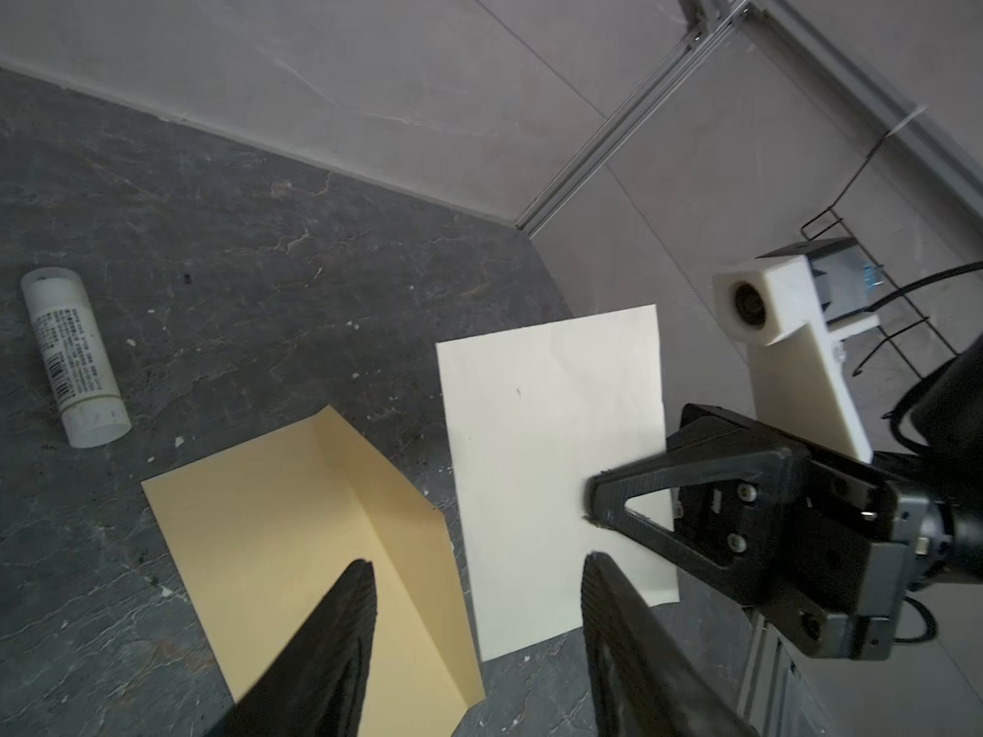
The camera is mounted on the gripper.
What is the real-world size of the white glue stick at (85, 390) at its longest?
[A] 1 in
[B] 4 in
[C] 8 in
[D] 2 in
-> [B] 4 in
